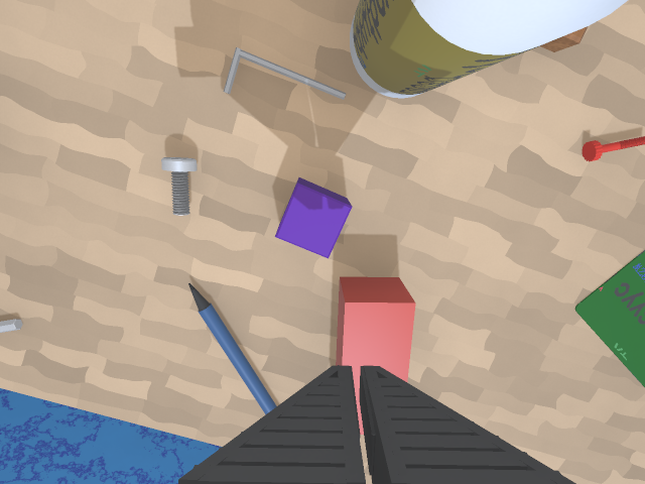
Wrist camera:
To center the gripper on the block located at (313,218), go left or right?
Left
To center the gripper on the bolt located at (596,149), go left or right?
Right
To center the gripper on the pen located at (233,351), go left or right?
Left
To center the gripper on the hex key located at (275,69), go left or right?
Left
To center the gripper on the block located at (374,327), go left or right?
Right
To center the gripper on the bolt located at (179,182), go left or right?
Left
